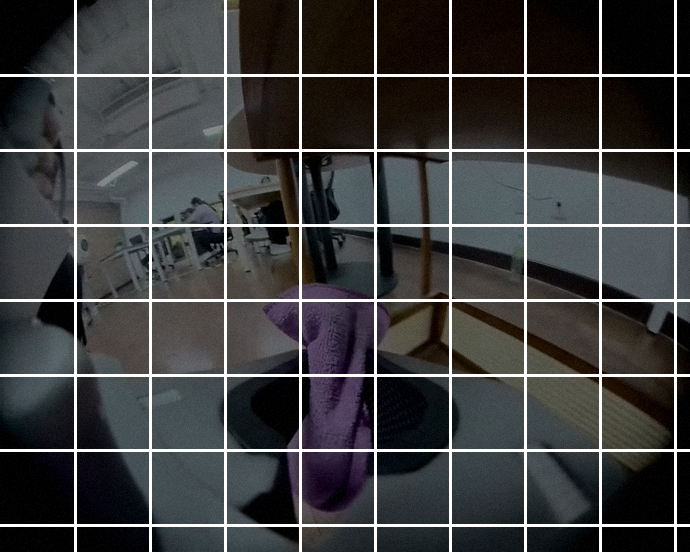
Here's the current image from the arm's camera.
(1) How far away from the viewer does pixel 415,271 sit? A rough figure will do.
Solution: 91 cm
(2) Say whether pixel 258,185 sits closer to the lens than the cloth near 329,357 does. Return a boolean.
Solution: false
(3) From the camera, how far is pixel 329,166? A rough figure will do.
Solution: 101 cm
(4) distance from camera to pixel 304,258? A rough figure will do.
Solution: 18 cm
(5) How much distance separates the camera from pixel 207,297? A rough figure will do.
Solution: 95 cm
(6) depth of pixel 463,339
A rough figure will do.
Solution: 28 cm
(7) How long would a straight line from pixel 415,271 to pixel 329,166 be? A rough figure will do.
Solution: 90 cm
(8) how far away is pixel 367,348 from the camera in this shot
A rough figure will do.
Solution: 10 cm
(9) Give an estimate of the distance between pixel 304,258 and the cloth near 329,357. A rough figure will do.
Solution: 12 cm
